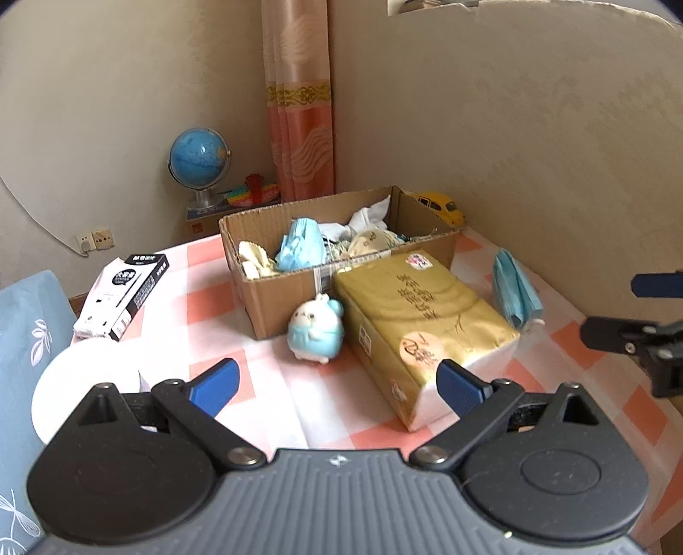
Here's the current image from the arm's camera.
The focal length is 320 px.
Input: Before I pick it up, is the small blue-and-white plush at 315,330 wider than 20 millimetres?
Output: Yes.
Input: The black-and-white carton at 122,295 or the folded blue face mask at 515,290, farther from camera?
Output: The black-and-white carton.
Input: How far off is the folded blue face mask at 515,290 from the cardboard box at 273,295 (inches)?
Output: 8.5 inches.
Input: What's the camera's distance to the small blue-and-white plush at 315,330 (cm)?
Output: 23.8 centimetres.
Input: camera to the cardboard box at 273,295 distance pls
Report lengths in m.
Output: 0.259 metres.
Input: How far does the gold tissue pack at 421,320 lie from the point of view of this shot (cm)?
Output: 21.6 centimetres.
